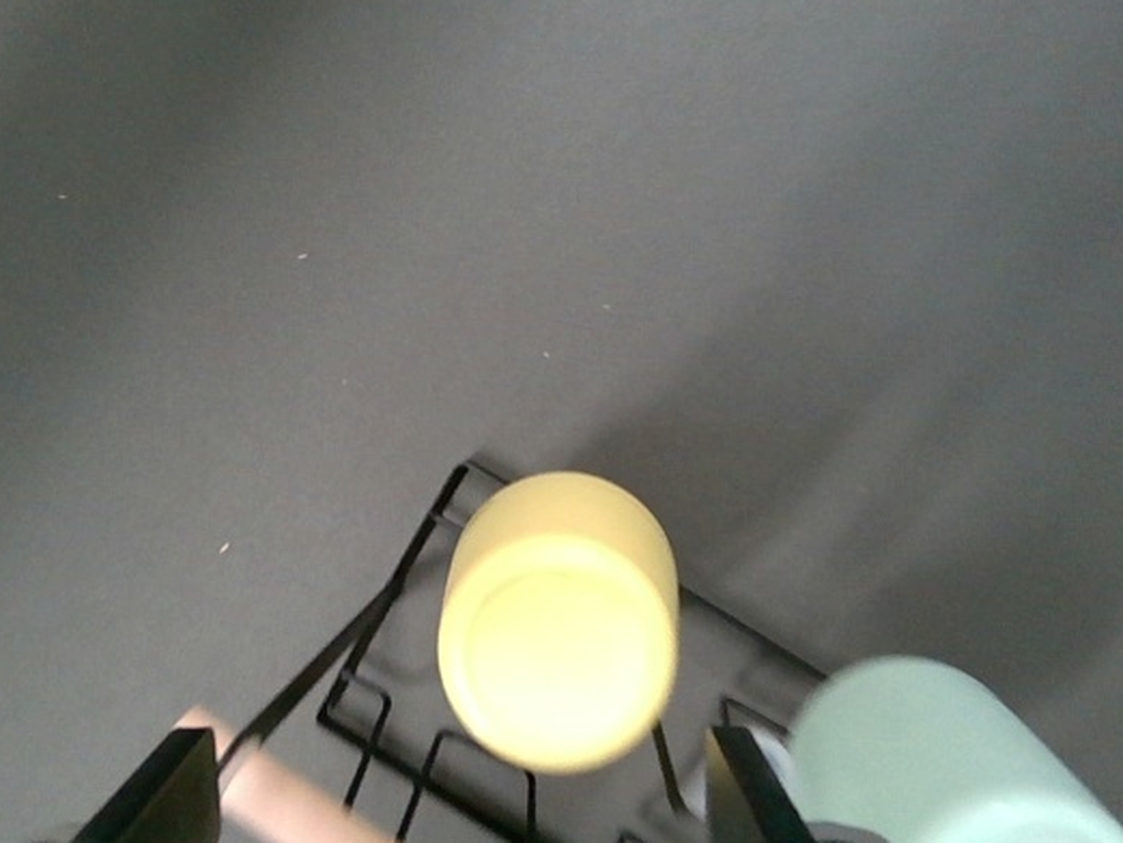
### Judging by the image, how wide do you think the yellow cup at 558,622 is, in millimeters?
About 57 mm

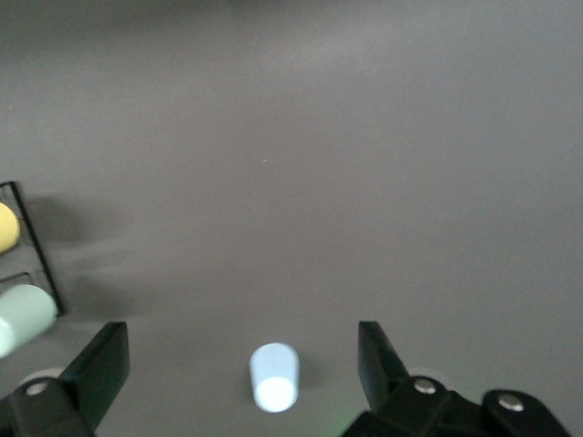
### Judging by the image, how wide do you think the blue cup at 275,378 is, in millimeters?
About 71 mm

